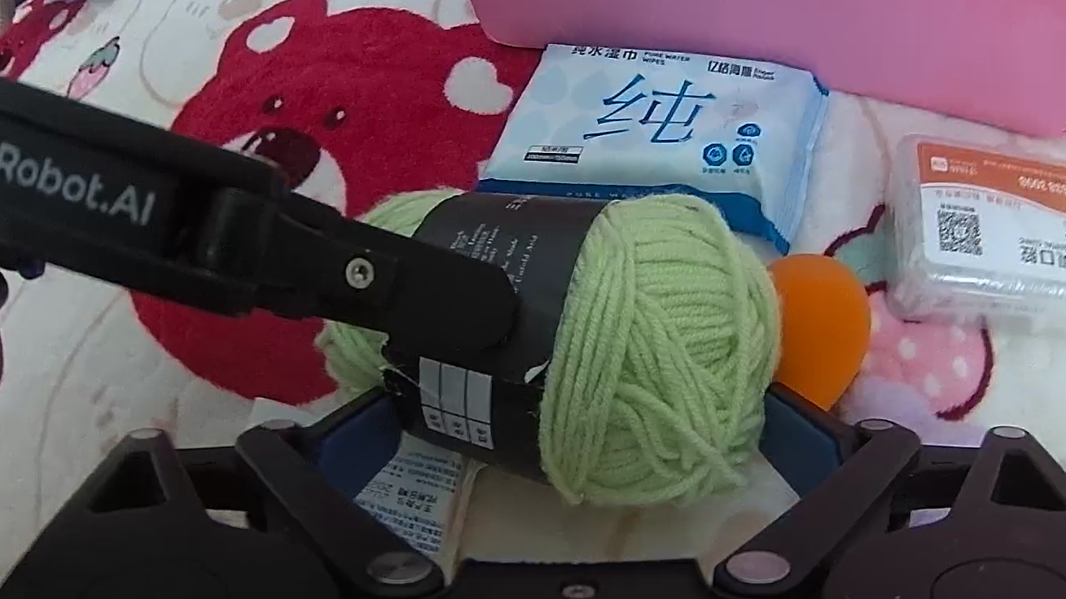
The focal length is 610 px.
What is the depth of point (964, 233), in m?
0.164
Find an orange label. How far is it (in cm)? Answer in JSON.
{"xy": [1018, 178], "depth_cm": 16.9}
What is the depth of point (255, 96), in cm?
30.3
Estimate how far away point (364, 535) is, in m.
0.061
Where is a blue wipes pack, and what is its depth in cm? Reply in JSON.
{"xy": [657, 124], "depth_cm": 22.1}
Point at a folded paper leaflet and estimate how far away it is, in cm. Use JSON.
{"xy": [421, 499], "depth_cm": 15.9}
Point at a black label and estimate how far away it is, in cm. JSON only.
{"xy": [546, 242], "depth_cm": 14.1}
